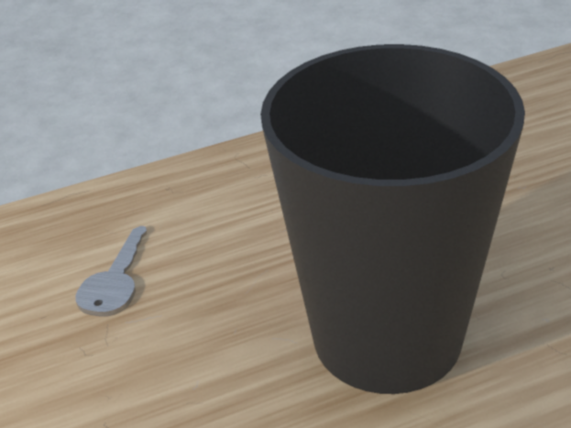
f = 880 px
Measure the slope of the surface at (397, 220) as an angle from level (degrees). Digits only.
83
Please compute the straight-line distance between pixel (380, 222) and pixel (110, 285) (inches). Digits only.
6.4
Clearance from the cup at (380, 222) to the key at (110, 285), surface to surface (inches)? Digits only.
3.2
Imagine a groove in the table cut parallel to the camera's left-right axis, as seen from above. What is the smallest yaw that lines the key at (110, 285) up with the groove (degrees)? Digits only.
76
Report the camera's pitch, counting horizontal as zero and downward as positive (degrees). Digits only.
39
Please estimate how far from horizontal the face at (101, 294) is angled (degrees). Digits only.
0
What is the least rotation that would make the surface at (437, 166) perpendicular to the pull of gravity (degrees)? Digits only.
83
